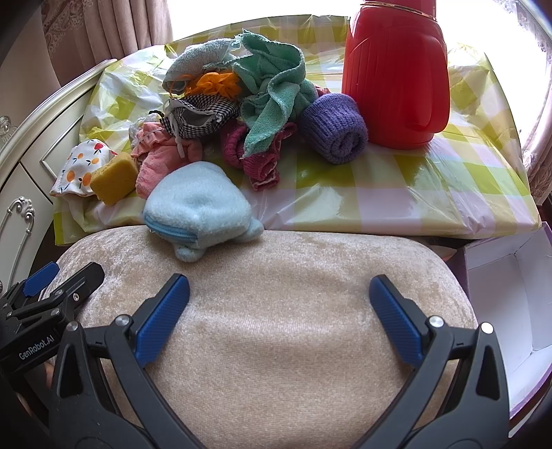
How far into the scene is the beige stool near <276, 311>, counting from the camera? 0.099 metres
From where this photo was taken, how far away is the green towel near <276, 90>? 0.170 metres
What distance separates the point at <335, 152> from the camera? 0.188 metres
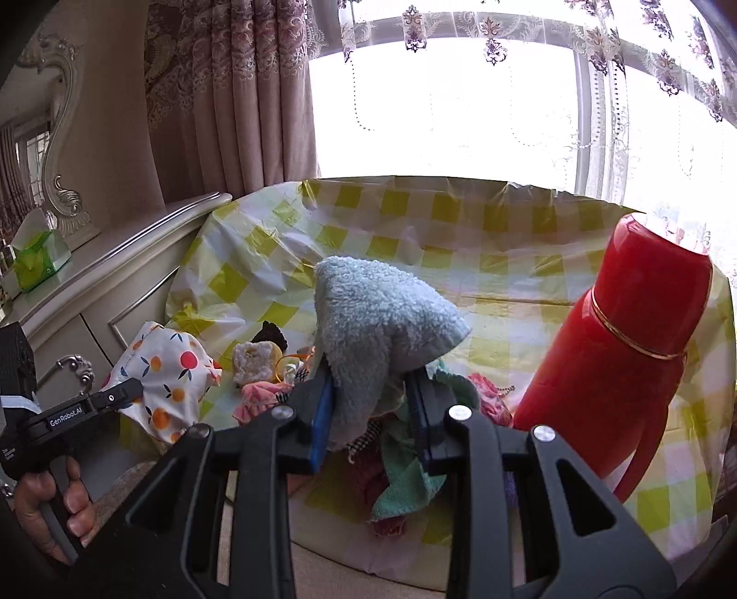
How far into the scene is the point at <218, 153>, counting from the camera? 0.486 metres
From where this photo was taken, how far away is the fluffy blue towel near <372, 318>? 0.101 metres
What distance separates the point at <272, 449> from the camera? 0.062 metres
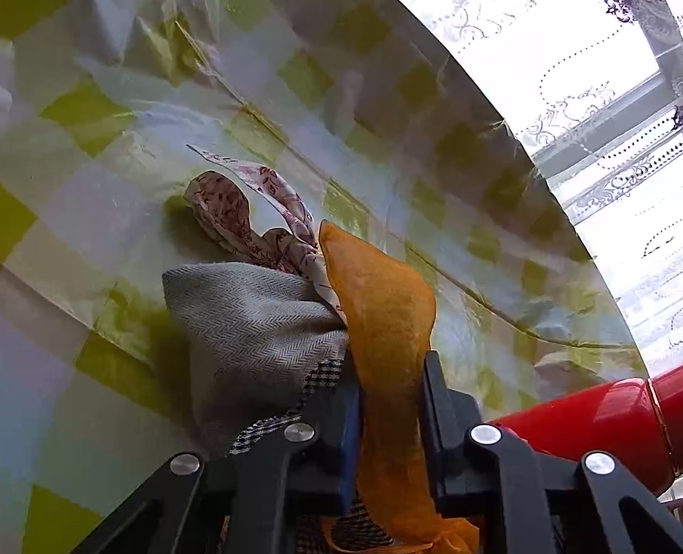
How far into the scene is the floral cloth near <227, 209>, counting from the camera? 0.219 metres
From where this photo was taken, how far away is the point at <203, 476>? 0.069 metres
What distance separates the grey herringbone pouch near <248, 330> from the camera? 0.166 metres
